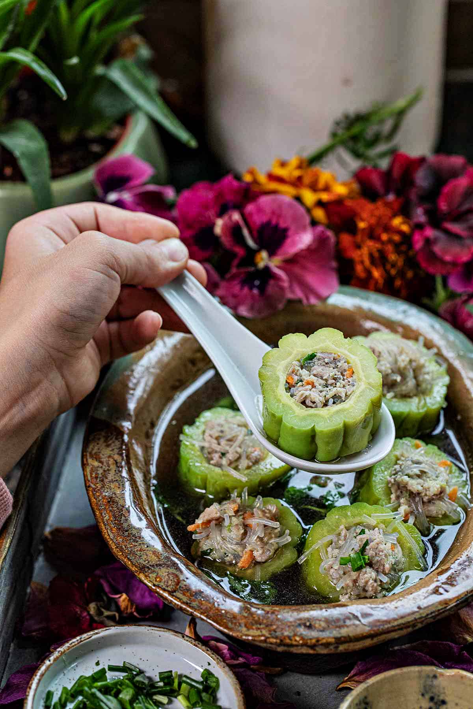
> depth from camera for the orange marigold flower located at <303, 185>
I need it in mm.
The orange marigold flower located at <303, 185> lies at roughly 613 millimetres from the camera.
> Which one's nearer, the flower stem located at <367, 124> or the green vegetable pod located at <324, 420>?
Between the flower stem located at <367, 124> and the green vegetable pod located at <324, 420>, the one that comes first in depth is the green vegetable pod.
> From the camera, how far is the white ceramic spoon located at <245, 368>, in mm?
The camera depth at the white ceramic spoon located at <245, 368> is 509 millimetres.
